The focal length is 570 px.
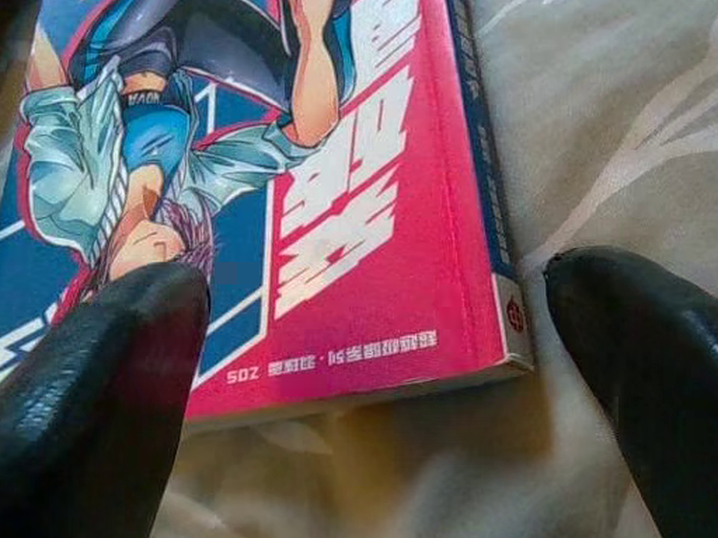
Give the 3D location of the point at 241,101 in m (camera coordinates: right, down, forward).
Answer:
(-0.032, -0.046, 0.156)

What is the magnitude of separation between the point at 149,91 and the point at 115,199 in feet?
0.117

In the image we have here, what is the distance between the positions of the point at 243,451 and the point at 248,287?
36mm

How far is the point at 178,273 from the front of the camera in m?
0.088

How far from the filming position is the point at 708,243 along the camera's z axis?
0.301 ft

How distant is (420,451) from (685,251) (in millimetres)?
59

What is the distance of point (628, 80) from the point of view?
11.1 cm

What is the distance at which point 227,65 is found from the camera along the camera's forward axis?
16.4cm

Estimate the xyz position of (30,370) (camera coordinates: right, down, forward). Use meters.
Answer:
(-0.035, 0.011, 0.062)

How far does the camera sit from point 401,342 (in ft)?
0.344

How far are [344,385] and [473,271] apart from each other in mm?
33

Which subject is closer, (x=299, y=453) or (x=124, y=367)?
(x=124, y=367)

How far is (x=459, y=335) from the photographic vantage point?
100 millimetres

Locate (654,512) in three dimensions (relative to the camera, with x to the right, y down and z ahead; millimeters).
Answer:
(42, 35, 77)

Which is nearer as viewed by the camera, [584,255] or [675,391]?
[675,391]

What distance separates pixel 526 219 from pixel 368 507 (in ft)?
0.208

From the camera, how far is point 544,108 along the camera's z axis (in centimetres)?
11.6

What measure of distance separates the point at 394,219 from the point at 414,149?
17 millimetres

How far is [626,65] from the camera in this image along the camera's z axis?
0.112 metres

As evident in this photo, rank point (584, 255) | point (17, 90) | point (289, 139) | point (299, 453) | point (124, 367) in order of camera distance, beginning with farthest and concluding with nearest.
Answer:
point (17, 90)
point (289, 139)
point (299, 453)
point (584, 255)
point (124, 367)

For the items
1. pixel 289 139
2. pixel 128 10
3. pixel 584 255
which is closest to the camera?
pixel 584 255

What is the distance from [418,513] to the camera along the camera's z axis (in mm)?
100

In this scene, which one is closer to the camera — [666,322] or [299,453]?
[666,322]
